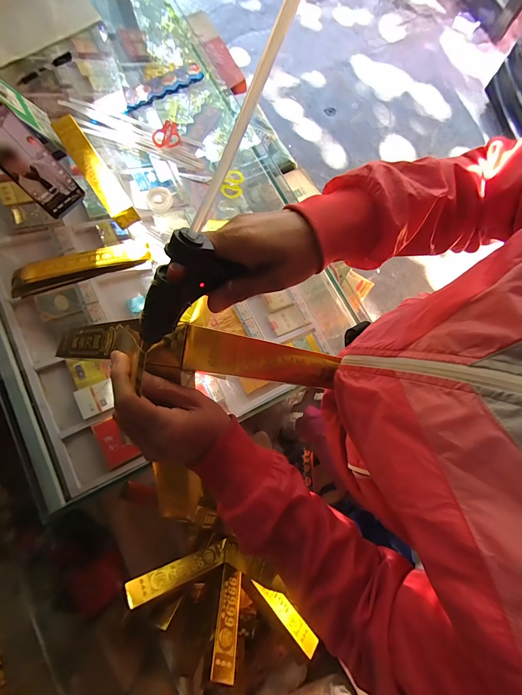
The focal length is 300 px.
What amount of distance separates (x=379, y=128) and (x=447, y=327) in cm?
168.2

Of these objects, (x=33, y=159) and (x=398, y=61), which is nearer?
(x=33, y=159)

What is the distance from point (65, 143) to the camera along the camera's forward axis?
537mm

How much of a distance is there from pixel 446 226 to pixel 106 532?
2.847 feet

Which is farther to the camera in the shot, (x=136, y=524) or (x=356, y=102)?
(x=356, y=102)

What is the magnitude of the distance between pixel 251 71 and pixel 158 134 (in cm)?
140.6

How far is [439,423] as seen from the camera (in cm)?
19.7

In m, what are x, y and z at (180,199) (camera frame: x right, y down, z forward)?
(-0.191, -0.350, 0.710)

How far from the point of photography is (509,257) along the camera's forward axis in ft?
0.650

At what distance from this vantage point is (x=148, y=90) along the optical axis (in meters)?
0.605

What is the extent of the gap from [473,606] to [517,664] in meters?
0.022

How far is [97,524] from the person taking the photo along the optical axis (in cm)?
69.4

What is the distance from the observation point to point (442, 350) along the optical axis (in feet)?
0.709

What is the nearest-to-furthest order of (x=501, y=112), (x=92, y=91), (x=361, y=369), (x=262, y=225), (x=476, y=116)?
(x=262, y=225)
(x=361, y=369)
(x=92, y=91)
(x=501, y=112)
(x=476, y=116)

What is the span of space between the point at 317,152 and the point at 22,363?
1.507 meters

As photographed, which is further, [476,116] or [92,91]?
[476,116]

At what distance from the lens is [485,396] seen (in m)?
0.185

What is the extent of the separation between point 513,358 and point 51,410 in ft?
2.039

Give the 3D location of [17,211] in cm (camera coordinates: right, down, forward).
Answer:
(-47.8, -26.7, 58.9)

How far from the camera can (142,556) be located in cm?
71.8

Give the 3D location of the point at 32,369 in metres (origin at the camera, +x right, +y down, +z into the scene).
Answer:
(-0.402, 0.039, 0.527)

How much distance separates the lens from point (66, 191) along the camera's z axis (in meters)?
0.537

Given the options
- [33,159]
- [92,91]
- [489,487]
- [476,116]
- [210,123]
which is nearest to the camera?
[489,487]
